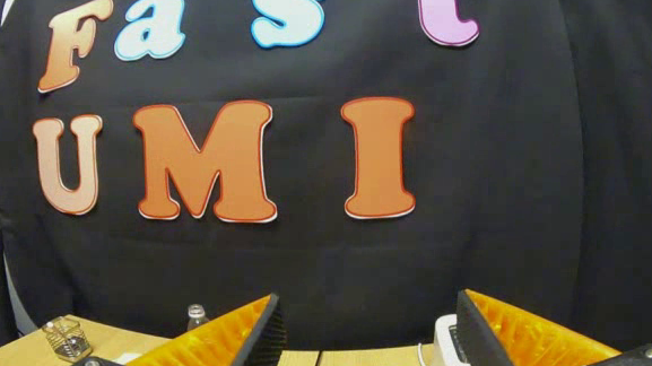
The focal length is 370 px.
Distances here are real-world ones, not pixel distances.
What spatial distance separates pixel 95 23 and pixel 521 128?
4.185 feet

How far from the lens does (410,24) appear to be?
807 millimetres

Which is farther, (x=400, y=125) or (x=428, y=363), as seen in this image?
(x=400, y=125)

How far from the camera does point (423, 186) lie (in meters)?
0.83

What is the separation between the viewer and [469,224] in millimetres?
825

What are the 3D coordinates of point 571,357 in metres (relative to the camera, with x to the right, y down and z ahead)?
(0.069, 0.062, 0.076)

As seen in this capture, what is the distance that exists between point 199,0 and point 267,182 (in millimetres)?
588

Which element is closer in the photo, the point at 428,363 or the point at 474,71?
the point at 428,363

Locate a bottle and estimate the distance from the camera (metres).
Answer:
(196, 312), 0.613 metres

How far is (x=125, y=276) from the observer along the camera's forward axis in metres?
0.87

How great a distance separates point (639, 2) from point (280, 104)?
974 millimetres

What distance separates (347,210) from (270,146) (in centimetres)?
24.5

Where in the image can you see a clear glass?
(68, 338)

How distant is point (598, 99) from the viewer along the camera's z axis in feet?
2.41

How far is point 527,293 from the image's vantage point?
0.83 meters

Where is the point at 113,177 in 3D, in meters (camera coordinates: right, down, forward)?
(-0.566, 0.003, 0.842)

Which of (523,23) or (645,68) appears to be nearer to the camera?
(645,68)

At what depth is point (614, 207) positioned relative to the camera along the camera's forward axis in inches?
27.51

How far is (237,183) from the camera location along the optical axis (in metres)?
0.83
